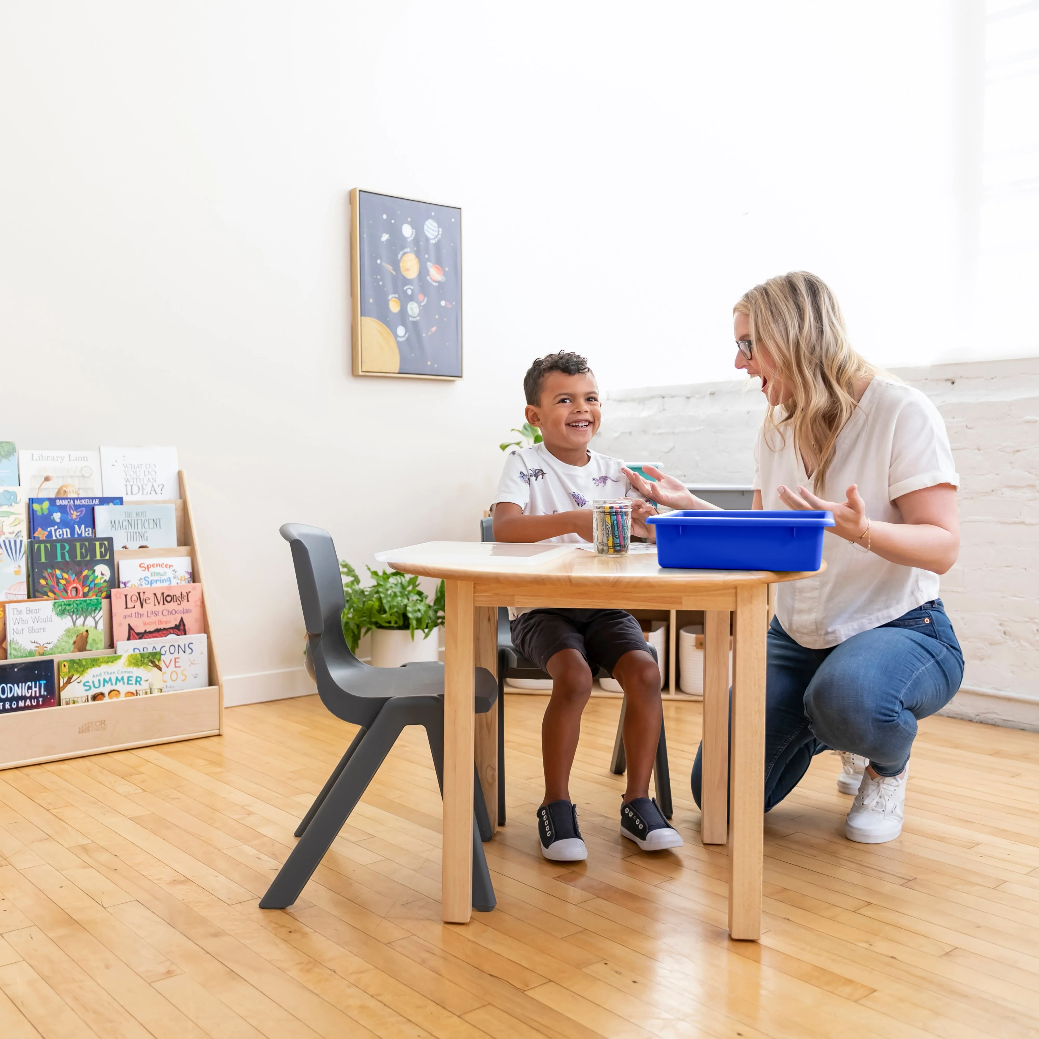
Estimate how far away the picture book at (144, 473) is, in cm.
311.5
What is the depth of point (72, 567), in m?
2.883
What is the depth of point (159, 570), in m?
3.020
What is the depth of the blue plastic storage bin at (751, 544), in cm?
155.0
